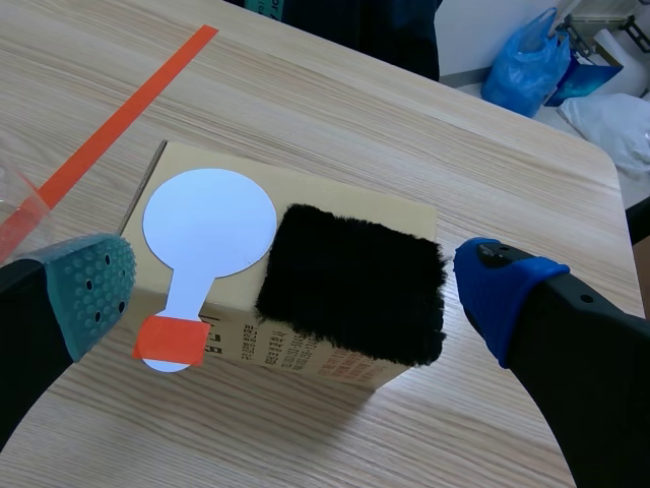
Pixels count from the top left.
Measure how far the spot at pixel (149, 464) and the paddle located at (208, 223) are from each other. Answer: Best guess: 15.5 centimetres.
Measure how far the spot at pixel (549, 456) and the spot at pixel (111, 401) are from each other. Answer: Best guess: 31.1 centimetres.
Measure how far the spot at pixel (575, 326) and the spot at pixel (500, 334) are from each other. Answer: Best guess: 2.5 centimetres.
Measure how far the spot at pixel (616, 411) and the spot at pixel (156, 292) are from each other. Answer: Best guess: 18.5 centimetres.
